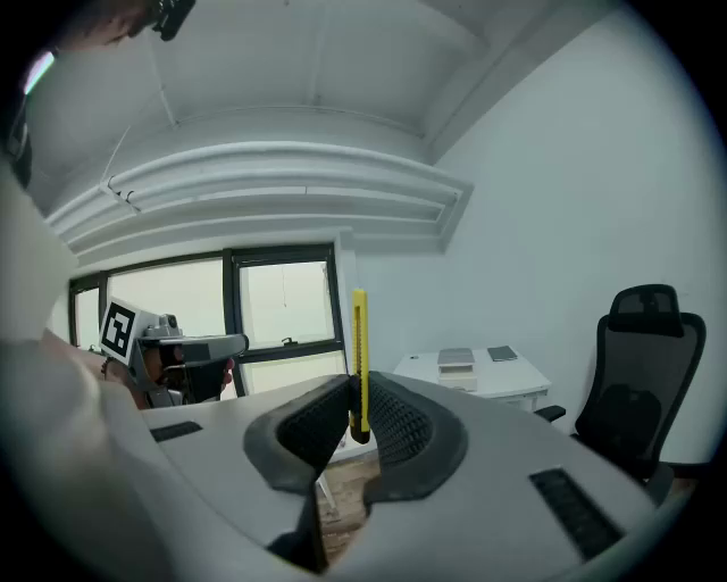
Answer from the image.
does the knife at (x=360, y=354) sit further than 0.07 m away from the lens

Yes.

I'd like to know the distance between the spot at pixel (x=402, y=262) and the spot at pixel (x=504, y=273). Report lengths in metres. No need to be exact.

It comes to 0.8 m.

Which is more close to camera, the spot at pixel (x=278, y=310) or the spot at pixel (x=504, y=273)?

The spot at pixel (x=504, y=273) is closest.

Distance from the spot at pixel (x=290, y=347) to the knife at (x=360, y=354), in metres? No need to be exact.

Best guess: 1.4 m.

The spot at pixel (x=278, y=310) to the spot at pixel (x=391, y=288), how far, in metres? No need to be exact.

Around 0.9 m, point to point.

How far apart are the spot at pixel (x=417, y=215) and the spot at pixel (x=426, y=213) in real space, point to point, in metres? No need to be exact.

Around 0.1 m, point to point.

Which has the larger depth value, the spot at pixel (x=391, y=288) or the spot at pixel (x=426, y=213)?

The spot at pixel (x=426, y=213), I'd say.

Is the spot at pixel (x=290, y=347) nearer than 3 m to the camera or not?

Yes.

